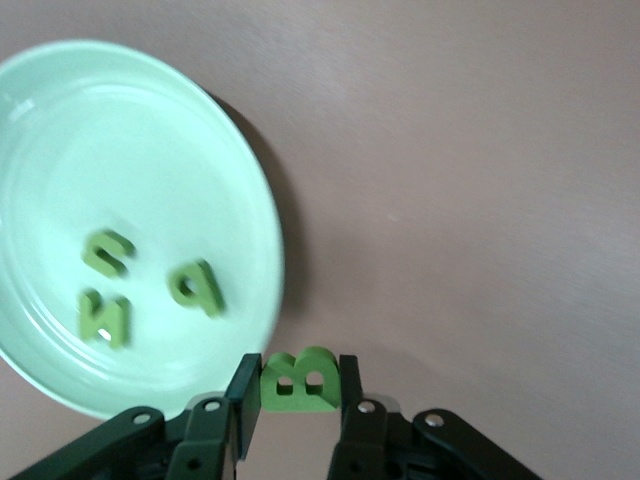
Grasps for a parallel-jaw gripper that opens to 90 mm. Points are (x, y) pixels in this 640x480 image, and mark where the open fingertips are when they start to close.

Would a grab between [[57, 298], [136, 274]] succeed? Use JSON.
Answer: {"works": false, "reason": "slips"}

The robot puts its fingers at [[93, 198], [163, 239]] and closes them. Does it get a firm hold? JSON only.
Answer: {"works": false, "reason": "misses"}

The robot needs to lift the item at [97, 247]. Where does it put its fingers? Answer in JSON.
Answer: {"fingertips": [[79, 232], [145, 271]]}

